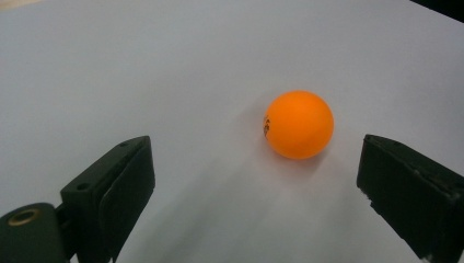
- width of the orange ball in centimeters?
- 3.8 cm
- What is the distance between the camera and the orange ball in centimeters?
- 12.4 cm
